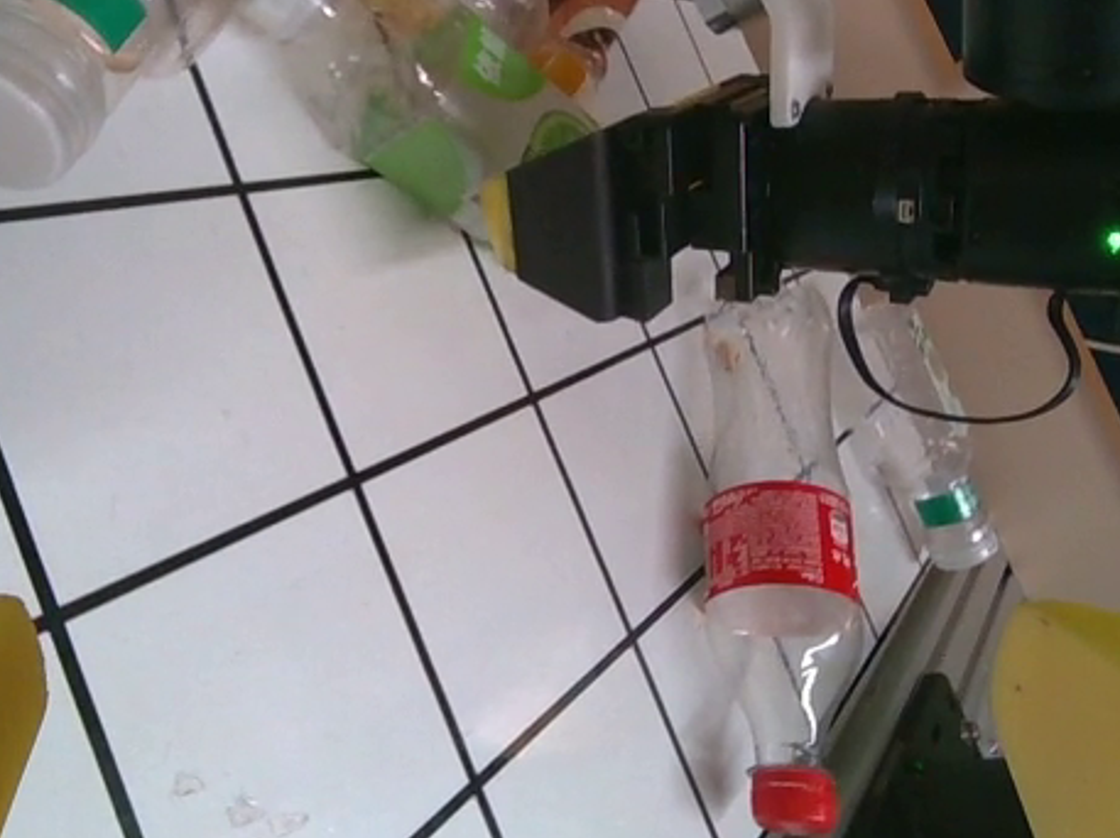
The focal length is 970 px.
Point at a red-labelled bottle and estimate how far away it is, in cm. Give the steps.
Pixel: (787, 626)
Opposite edges: (709, 569), (853, 554)
Size in pixels = √((853 − 709)² + (569 − 554)²) = 145 px
Real size ≈ 5.8 cm
Distance = focal length × real size / size in pixels = 970 × 5.8 / 145 = 38.8 cm
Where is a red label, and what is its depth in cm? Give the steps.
Pixel: (770, 532)
Opposite edges: (707, 541), (851, 541)
Size in pixels = 851 − 707 = 144 px
Real size ≈ 5.8 cm
Distance = focal length × real size / size in pixels = 970 × 5.8 / 144 = 39.1 cm
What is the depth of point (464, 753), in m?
0.296
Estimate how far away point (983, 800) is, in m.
0.439
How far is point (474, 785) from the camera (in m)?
0.294
